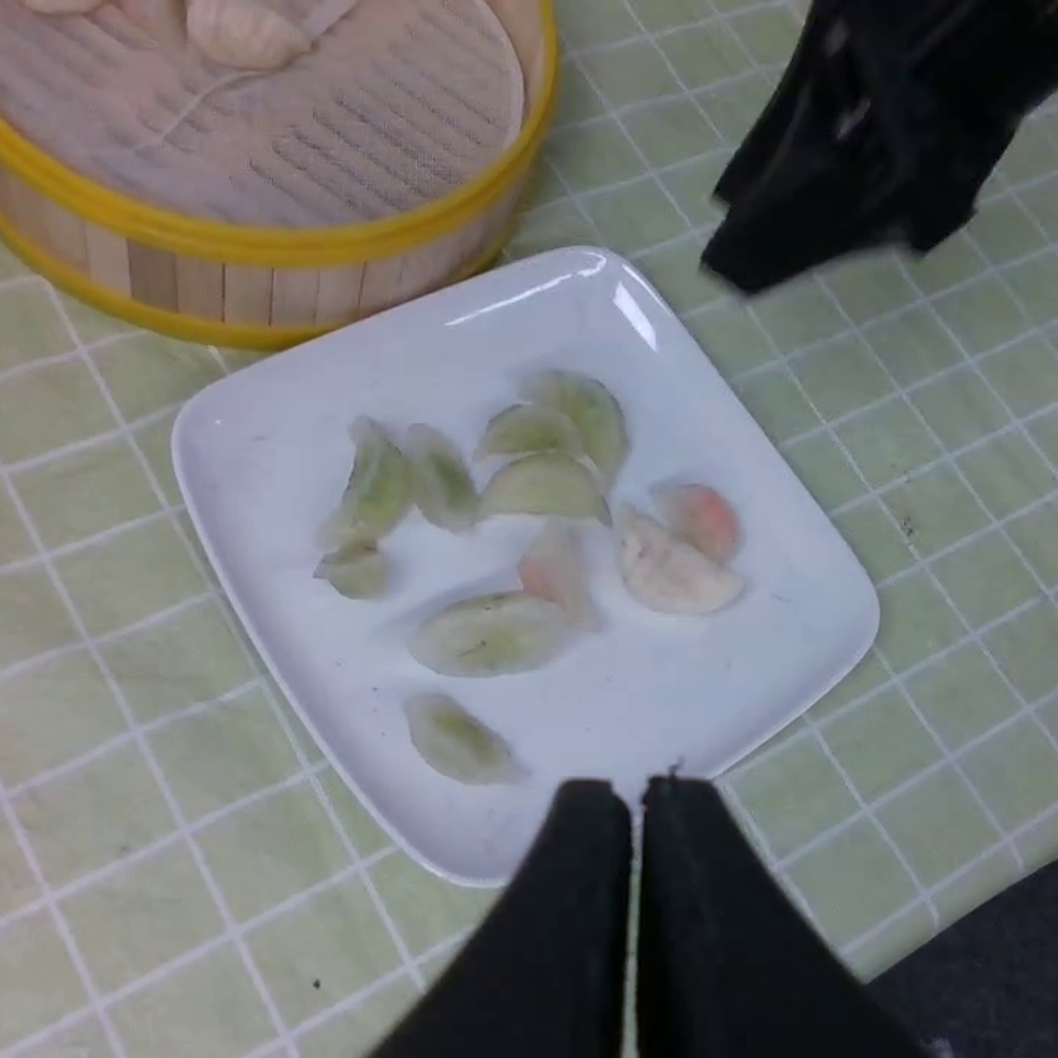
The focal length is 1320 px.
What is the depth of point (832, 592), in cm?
56.8
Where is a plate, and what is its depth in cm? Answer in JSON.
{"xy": [667, 692], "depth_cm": 53.5}
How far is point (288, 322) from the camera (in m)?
0.550
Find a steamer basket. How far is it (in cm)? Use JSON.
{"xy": [216, 281], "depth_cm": 52.0}
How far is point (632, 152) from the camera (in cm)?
66.5
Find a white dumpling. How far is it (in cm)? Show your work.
Position in the image: (673, 575)
Opposite edges: (618, 542), (719, 609)
Apparent size = sqrt((719 - 618)^2 + (609 - 542)^2) = 121 px
Actual size ≈ 5.0 cm
Distance from the camera = focal length * actual size / apparent size = 1320 * 5.0 / 121 = 54.5 cm
